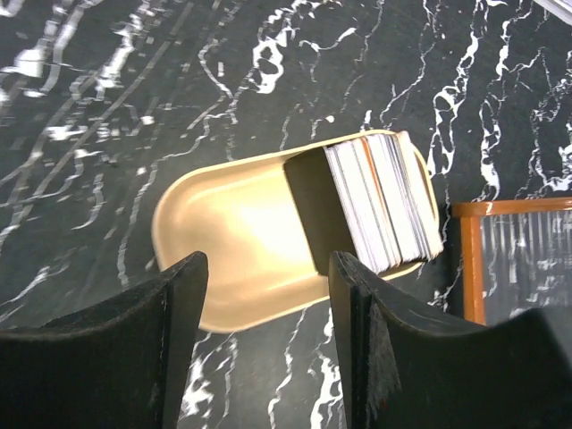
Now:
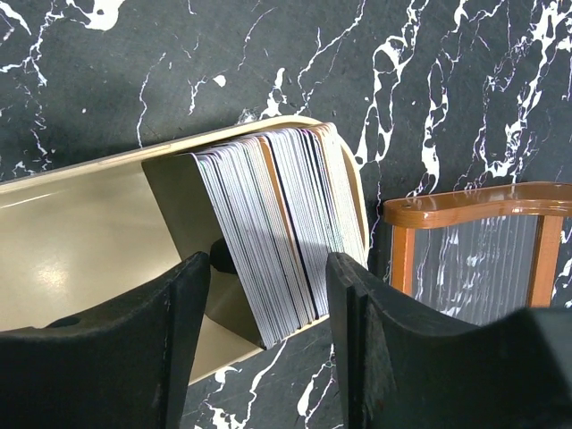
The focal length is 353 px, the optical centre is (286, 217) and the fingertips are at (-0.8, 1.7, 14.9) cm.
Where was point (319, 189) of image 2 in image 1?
[399, 172]
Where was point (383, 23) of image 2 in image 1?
[439, 78]
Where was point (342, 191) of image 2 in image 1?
[415, 175]
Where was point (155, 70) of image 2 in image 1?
[292, 113]
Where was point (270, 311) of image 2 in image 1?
[370, 254]
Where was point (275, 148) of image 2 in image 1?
[370, 144]
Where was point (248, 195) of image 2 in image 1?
[355, 172]
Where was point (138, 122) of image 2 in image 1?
[282, 144]
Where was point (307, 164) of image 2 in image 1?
[390, 155]
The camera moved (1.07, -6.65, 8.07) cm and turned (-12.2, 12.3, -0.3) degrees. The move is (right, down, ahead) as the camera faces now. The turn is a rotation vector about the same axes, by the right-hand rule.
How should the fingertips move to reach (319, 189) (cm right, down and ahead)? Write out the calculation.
Match in image 1: (399, 172)
Lens distortion: small
With the camera's turn undone = (399, 172) rotated by (12.2, -12.3, 0.3) degrees = (323, 96)
Disparity in y = 96 - 189 = -93 px
Pixels from centre = 96 - 217 = -121 px
Depth = (focal length * move down - pixels from centre * move ahead) / disparity = (353 * (-6.65) - (-121) * 8.07) / (-93) = (-2347.45 - (-976.47)) / (-93) = -1370.98 / (-93) = 14.7 cm
Right of the camera = (x - centre x) * depth / focal length = (319 - 286) * 14.7 / 353 = 1.4 cm
Down from the camera = (y - centre y) * depth / focal length = (189 - 217) * 14.7 / 353 = -1.2 cm
Offset = (right, down, depth) - fingertips = (1.4, -1.2, 14.7) - (-0.8, 1.7, 14.9) = (2.2, -2.9, -0.2) cm
Between the fingers? no
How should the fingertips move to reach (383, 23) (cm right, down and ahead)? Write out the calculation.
Match in image 1: (439, 78)
Lens distortion: small
With the camera's turn undone = (439, 78) rotated by (12.2, -12.3, 0.3) degrees = (368, -4)
Disparity in y = -4 - 23 = -27 px
Pixels from centre = -4 - 217 = -221 px
Depth = (focal length * move down - pixels from centre * move ahead) / disparity = (353 * (-6.65) - (-221) * 8.07) / (-27) = (-2347.45 - (-1783.47)) / (-27) = -563.98 / (-27) = 20.9 cm
Right of the camera ~ 5.8 cm
Down from the camera ~ -11.7 cm
Offset = (right, down, depth) - fingertips = (5.8, -11.7, 20.9) - (-0.8, 1.7, 14.9) = (6.6, -13.4, 6.0) cm
Between the fingers? no
